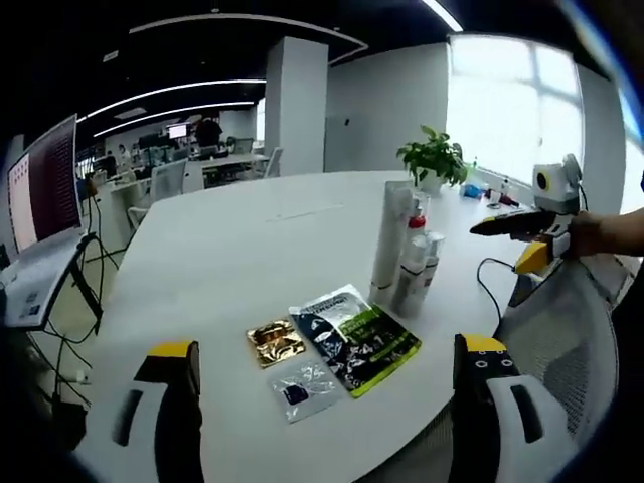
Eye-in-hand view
Say how much deeper the white round table seen at (251, 253) sits than the point seen at (387, 235).
Answer:
about 17.6 centimetres
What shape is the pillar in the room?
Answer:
It is a tall rectangular column with flat sides.
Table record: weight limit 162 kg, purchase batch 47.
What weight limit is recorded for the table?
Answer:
The recorded weight limit is 162 kg.
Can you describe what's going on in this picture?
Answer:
A big white table in an office holds a few small packets, some bottles and a leafy plant, with gripper parts in the foreground and a person's arm holding a similar device on the right.
Give the 3D distance separating the point seen at (387, 235) and the white round table seen at (251, 253).
Answer:
about 30.1 centimetres
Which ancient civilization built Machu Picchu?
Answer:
The Inca
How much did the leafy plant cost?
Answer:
I can't tell what the plant cost from a photo.
